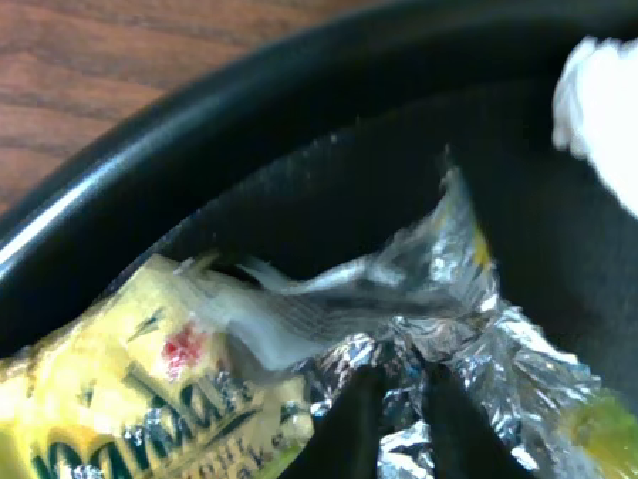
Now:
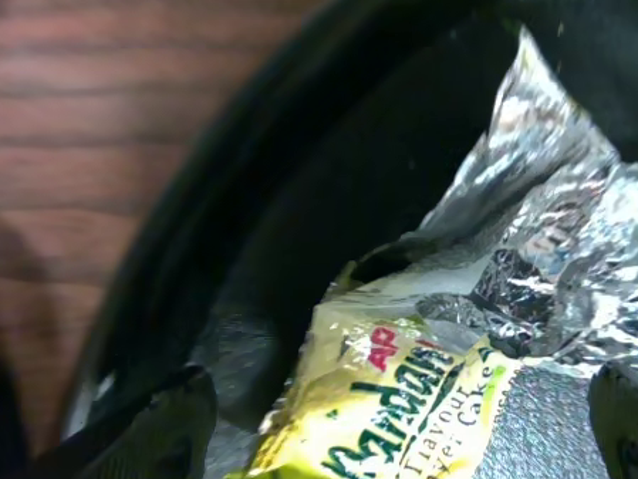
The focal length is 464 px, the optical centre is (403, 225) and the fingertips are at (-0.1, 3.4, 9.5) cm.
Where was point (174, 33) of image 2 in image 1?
[42, 92]
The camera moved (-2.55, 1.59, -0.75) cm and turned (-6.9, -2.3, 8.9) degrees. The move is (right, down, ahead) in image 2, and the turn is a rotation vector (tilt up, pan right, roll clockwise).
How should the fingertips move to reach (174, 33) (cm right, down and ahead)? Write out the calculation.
In image 1: (42, 92)
Lens distortion: small
Without the rotation = (42, 92) rotated by (6.9, 2.3, -8.9) degrees = (39, 92)
Shift in x = 39 - 174 = -135 px
Pixels from centre = 39 - 403 = -364 px
Depth = (focal length · move right - pixels from centre · move ahead) / shift = (464 · (-2.55) - (-364) · (-0.75)) / (-135) = (-1183.2 - 273) / (-135) = -1456.2 / (-135) = 10.8 cm
Right of the camera = (x - centre x) · depth / focal length = (174 - 403) · 10.8 / 464 = -5.3 cm
Down from the camera = (y - centre y) · depth / focal length = (33 - 225) · 10.8 / 464 = -4.5 cm
Offset = (right, down, depth) - fingertips = (-5.3, -4.5, 10.8) - (-0.1, 3.4, 9.5) = (-5.2, -7.9, 1.3) cm
If I closed now, would that point be between the fingertips? no
